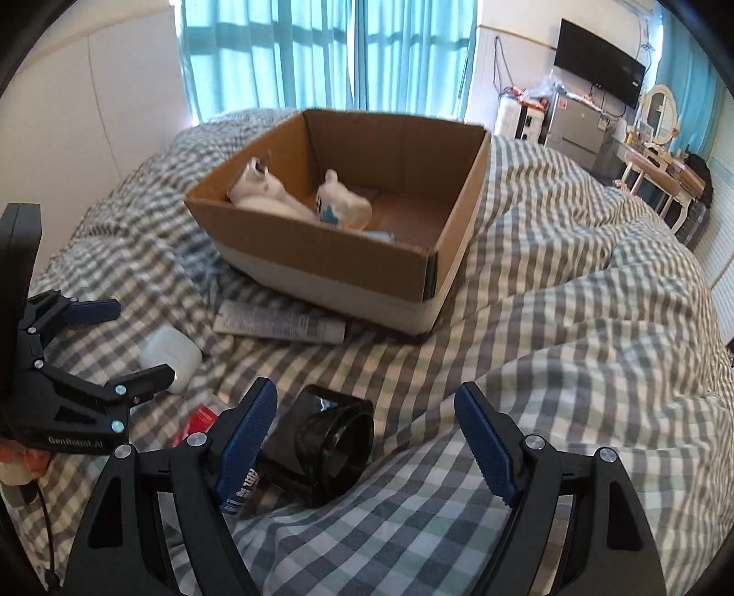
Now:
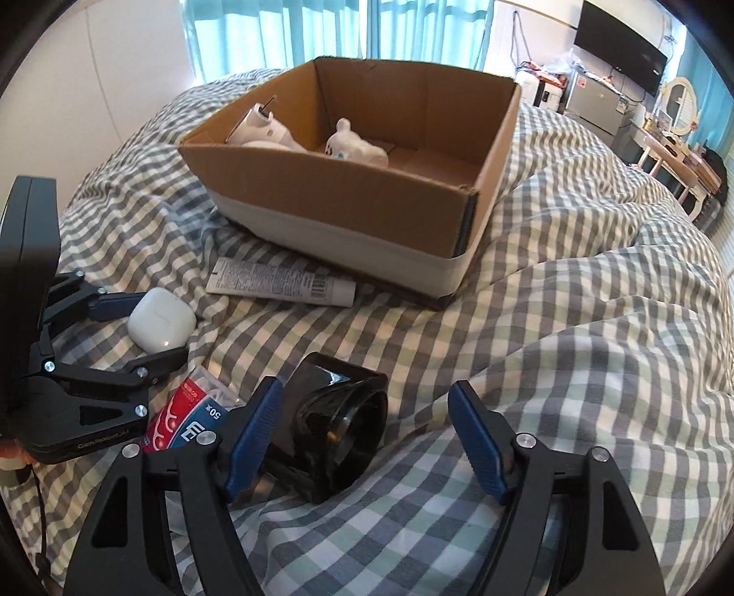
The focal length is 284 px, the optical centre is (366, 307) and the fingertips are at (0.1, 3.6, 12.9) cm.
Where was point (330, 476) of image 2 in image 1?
[325, 484]
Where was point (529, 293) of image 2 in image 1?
[497, 325]
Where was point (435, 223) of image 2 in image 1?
[405, 276]
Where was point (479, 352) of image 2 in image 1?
[450, 379]
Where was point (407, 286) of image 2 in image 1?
[388, 326]
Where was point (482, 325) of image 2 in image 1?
[454, 356]
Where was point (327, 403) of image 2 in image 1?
[321, 424]
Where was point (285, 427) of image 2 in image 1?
[289, 448]
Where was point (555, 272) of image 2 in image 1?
[522, 304]
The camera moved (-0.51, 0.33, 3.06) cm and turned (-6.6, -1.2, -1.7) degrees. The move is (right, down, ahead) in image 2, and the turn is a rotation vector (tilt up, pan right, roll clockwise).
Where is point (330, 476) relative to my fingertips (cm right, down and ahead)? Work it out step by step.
Match in image 1: (325, 484)
Lens distortion: too large to triangulate
Estimated depth ≈ 11.0 cm
Right of the camera ≈ -1.6 cm
Down from the camera ≈ 7.5 cm
Offset = (right, down, depth) - fingertips = (-1.6, 7.5, 11.0) - (0.1, 3.6, 12.9) = (-1.7, 3.9, -1.9) cm
Between the fingers? no
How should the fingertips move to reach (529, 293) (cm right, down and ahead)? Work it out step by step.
Match in image 1: (497, 325)
Lens distortion: too large to triangulate
Estimated depth ≈ 16.4 cm
Right of the camera ≈ 10.7 cm
Down from the camera ≈ -1.0 cm
Offset = (right, down, depth) - fingertips = (10.7, -1.0, 16.4) - (0.1, 3.6, 12.9) = (10.6, -4.6, 3.5) cm
Between the fingers? no
